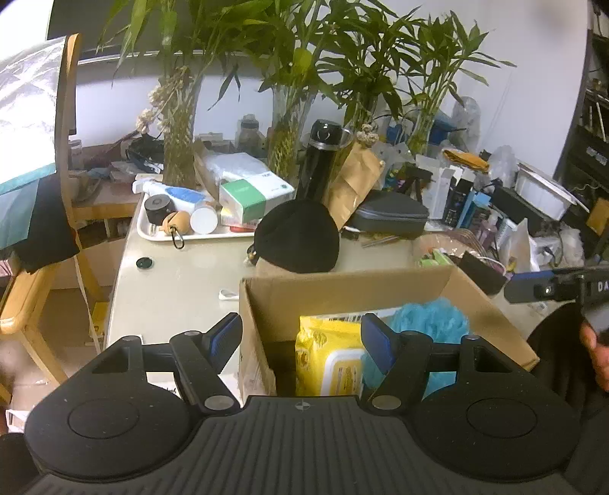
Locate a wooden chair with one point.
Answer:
[64, 152]

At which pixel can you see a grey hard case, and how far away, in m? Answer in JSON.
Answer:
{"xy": [392, 214], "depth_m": 0.623}

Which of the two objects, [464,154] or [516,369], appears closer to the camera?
[516,369]

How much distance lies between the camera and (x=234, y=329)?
12.5cm

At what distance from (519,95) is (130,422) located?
5.581 feet

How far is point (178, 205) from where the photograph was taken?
0.560m

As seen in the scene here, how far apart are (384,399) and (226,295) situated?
402 millimetres

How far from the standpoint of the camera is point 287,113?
0.595 meters

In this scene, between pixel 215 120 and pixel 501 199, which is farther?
pixel 215 120

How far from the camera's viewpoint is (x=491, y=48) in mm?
977

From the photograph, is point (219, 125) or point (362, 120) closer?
point (362, 120)

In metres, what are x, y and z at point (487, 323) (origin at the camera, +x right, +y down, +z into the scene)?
(0.212, 0.080, 0.265)

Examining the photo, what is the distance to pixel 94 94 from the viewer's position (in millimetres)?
770

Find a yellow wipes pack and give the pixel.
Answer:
[327,354]

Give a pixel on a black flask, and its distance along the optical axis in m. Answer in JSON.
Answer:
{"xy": [319, 160], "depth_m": 0.552}

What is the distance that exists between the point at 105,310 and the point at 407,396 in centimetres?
100.3

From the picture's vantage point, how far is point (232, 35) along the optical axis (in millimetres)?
463

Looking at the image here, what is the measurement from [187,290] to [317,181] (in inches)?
13.40

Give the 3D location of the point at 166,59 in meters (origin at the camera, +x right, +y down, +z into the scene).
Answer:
(-0.277, -0.397, 0.427)

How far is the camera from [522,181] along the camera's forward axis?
2.243 feet

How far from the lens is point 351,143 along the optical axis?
703 mm

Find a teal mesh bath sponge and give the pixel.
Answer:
[430, 320]

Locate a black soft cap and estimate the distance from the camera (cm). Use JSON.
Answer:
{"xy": [299, 237], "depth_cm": 45.4}
